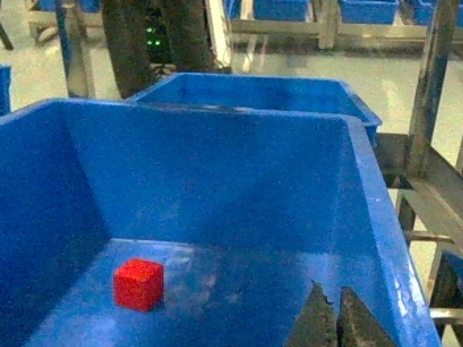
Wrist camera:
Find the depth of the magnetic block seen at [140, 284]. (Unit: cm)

50

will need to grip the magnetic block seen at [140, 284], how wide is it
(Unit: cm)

5

